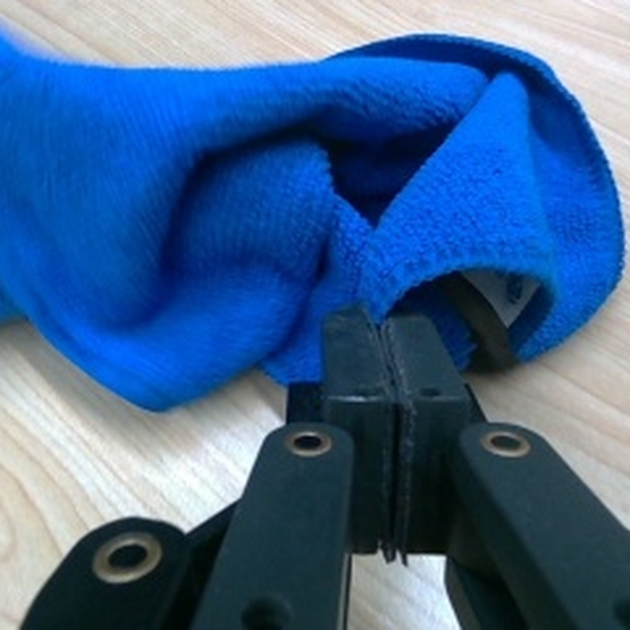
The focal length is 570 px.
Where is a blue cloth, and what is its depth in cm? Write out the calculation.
Location: (161, 208)
Opposite edges: (181, 400), (205, 72)
Apparent span = sqrt((205 - 181)**2 + (400 - 72)**2) = 329 px
Physical span ~ 7.3 cm
Depth = focal length * physical span / apparent span = 570 * 7.3 / 329 = 12.6 cm
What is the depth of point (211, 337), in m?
0.135
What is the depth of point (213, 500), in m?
0.131
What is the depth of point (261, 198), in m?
0.127
